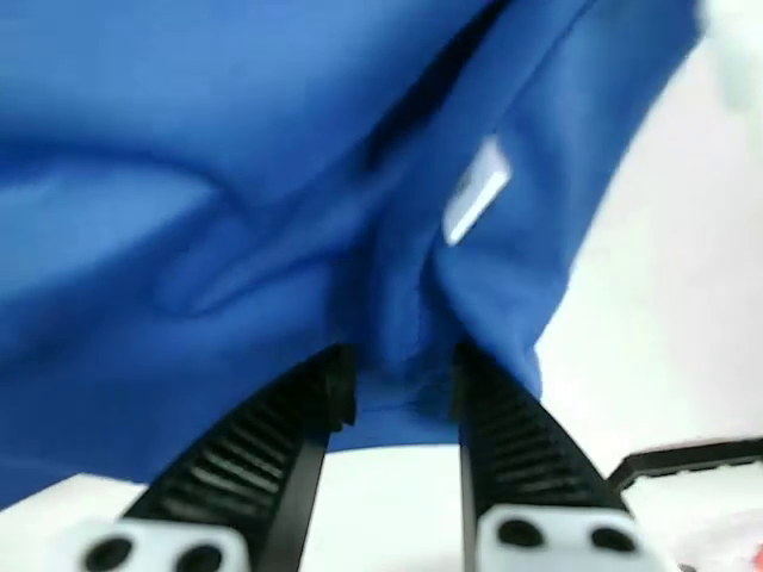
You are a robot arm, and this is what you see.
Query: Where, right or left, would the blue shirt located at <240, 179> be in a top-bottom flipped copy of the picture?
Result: Left.
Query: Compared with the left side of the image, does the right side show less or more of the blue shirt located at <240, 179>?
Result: Less.
